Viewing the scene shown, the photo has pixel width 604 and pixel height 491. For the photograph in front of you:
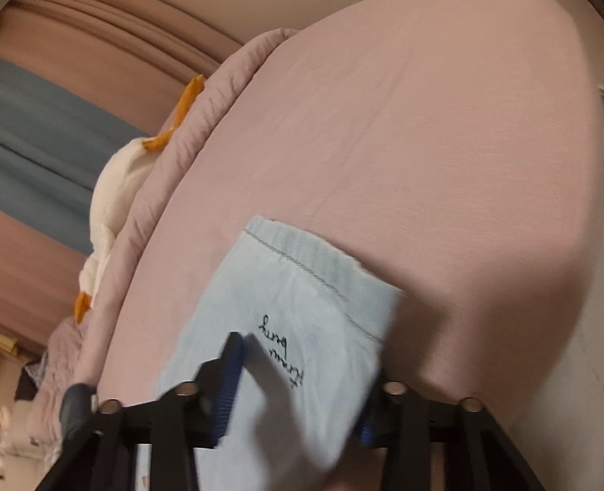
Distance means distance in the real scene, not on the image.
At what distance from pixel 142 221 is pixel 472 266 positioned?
0.649 meters

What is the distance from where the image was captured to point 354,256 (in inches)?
4.36

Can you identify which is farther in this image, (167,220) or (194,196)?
(167,220)

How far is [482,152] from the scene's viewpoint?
85mm

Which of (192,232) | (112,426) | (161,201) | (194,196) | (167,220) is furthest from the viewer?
(161,201)

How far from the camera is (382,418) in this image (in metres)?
0.059

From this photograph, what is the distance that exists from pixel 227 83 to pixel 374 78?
1.700 ft

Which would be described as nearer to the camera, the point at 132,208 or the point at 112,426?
the point at 112,426

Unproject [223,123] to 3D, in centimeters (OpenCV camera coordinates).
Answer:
(-15.3, -25.0, 48.7)

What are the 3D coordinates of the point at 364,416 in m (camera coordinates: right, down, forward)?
(0.019, 0.049, 0.064)

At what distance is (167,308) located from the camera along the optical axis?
260 mm

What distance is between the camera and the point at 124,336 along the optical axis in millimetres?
416

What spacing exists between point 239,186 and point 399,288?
0.615ft

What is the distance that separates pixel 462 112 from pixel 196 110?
0.623 meters

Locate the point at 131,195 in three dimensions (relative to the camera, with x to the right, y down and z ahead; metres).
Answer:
(-0.502, -0.159, 0.671)

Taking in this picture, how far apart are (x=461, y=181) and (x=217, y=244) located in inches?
7.35

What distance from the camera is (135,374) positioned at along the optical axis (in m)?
0.278

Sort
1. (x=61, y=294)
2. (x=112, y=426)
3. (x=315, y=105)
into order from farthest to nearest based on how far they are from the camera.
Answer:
(x=61, y=294) > (x=315, y=105) > (x=112, y=426)

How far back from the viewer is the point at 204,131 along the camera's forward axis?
1.792ft

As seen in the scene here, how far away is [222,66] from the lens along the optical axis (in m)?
0.603

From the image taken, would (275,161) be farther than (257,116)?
No

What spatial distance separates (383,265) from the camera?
0.098m

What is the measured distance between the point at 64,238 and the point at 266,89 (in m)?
1.410
